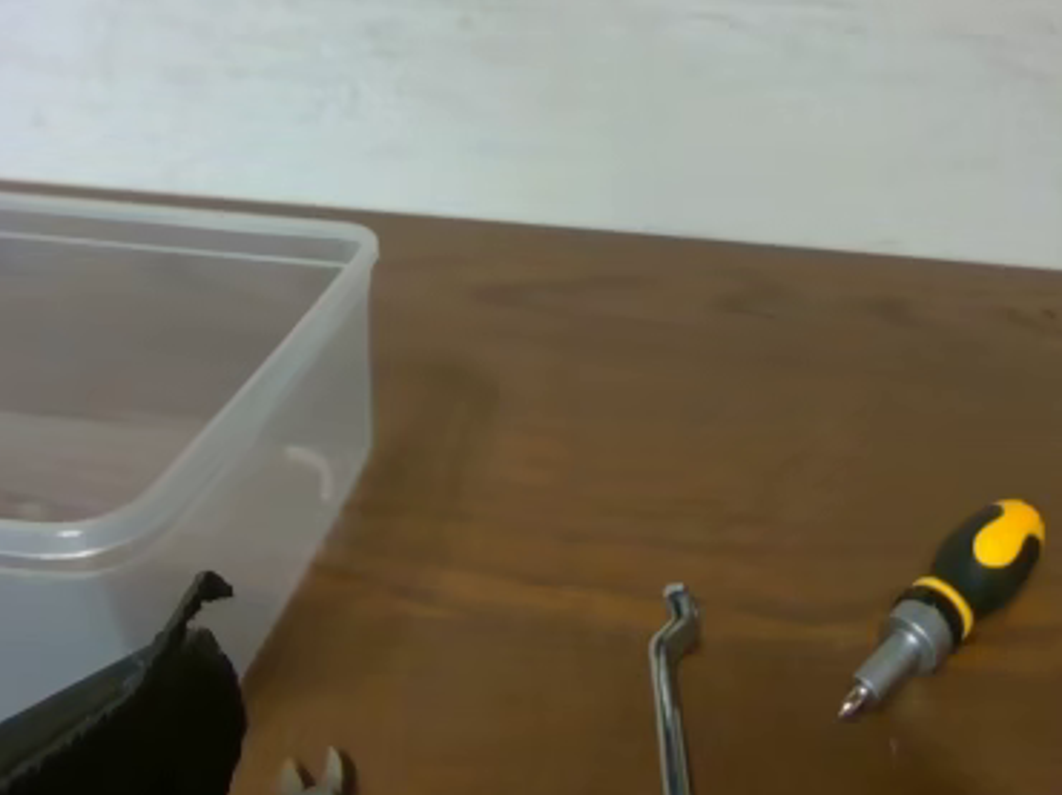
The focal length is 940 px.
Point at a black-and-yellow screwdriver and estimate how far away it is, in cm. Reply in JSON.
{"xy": [985, 558], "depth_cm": 33.0}
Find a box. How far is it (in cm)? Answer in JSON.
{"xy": [67, 371], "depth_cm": 36.4}
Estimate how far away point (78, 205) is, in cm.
34.0
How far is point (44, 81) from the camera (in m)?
0.58
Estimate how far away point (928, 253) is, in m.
0.59
